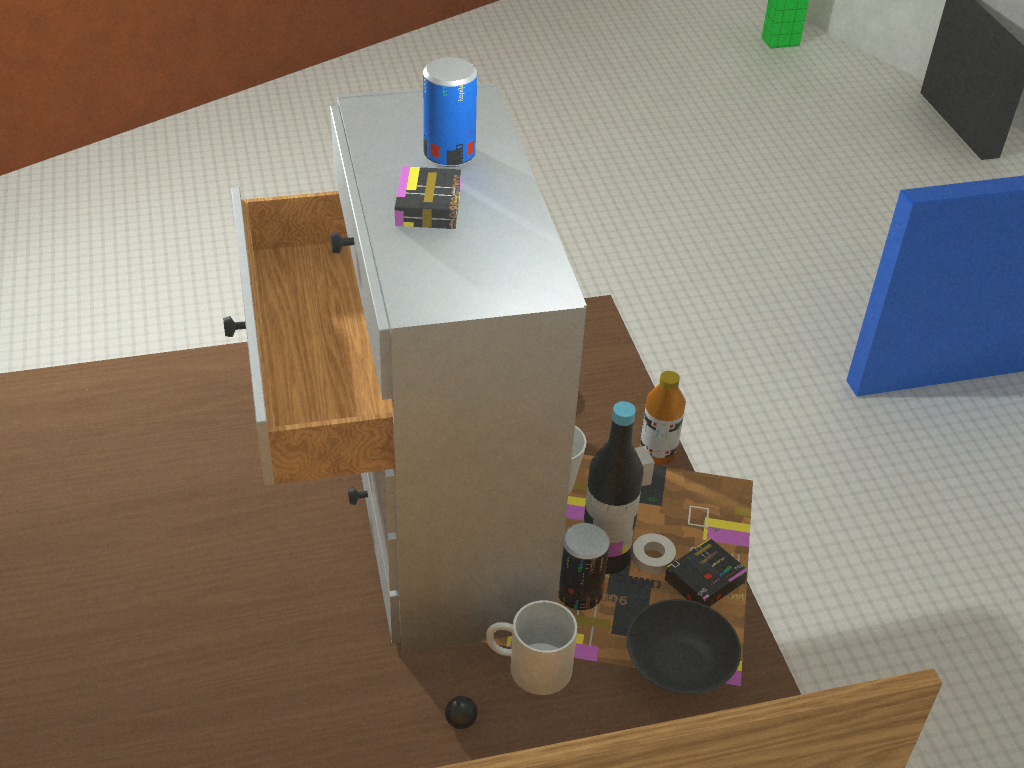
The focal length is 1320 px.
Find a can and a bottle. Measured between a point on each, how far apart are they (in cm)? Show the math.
Can: at (583, 566), depth ≈ 182.0 cm
Bottle: at (616, 488), depth ≈ 181.6 cm
Difference in the image plane ≈ 11.7 cm
Depth difference = 182.0 - 181.6 = 0.4 cm
Straight-line distance = sqrt(difference in the image plane^2 + depth difference^2) = sqrt(11.7^2 + 0.4^2) = 11.7 cm
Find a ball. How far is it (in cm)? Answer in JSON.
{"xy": [461, 712], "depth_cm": 171.3}
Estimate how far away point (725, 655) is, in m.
1.819
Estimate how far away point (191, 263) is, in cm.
345.4
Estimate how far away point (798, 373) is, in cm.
322.4
